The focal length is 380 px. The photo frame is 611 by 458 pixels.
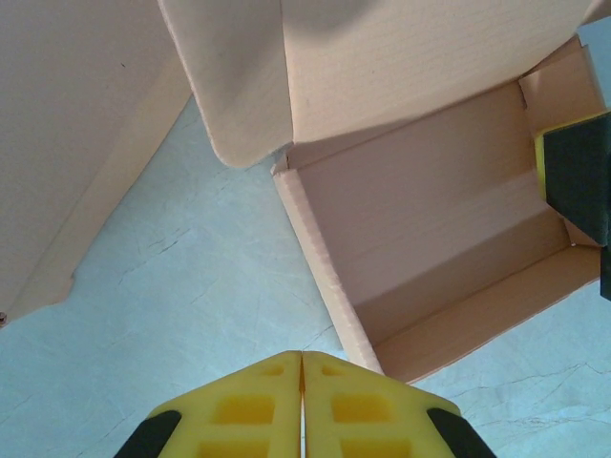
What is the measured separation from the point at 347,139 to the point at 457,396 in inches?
6.28

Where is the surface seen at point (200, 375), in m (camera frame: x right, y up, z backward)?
(-0.048, -0.070, -0.179)

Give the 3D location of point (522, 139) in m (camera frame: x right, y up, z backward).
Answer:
(0.125, 0.051, -0.208)

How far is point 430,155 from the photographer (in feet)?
0.64

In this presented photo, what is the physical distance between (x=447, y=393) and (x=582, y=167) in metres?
0.14

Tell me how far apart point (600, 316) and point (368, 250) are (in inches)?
6.56

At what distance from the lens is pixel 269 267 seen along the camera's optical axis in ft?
0.60

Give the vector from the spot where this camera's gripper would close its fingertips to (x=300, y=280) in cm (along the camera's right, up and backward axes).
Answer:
(-0.1, 1.0, -9.4)

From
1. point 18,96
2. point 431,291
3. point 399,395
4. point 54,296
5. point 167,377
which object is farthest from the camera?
point 431,291

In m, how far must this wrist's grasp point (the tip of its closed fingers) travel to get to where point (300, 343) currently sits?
0.10

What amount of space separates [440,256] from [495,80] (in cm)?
9.3

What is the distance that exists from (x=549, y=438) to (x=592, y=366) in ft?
0.17

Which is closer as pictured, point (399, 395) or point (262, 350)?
point (399, 395)

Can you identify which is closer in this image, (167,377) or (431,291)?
(167,377)

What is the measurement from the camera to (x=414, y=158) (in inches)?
7.61

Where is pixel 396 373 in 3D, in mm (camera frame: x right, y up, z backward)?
(46, -69, -179)

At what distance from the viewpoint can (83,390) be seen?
167 mm

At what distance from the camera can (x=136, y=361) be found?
172 millimetres

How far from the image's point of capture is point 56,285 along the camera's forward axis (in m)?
0.15

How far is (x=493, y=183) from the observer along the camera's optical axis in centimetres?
20.6

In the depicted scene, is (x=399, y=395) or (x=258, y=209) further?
(x=258, y=209)

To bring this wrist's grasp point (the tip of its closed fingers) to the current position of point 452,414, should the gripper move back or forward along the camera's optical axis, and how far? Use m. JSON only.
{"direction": "back", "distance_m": 0.031}

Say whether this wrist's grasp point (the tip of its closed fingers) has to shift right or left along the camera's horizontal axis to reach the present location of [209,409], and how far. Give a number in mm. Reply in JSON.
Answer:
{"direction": "left", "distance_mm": 16}

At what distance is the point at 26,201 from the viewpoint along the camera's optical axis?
0.391ft

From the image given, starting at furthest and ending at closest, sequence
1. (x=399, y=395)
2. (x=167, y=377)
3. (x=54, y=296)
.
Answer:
(x=167, y=377)
(x=54, y=296)
(x=399, y=395)

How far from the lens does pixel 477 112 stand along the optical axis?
0.20 m

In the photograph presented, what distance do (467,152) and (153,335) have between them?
184 mm
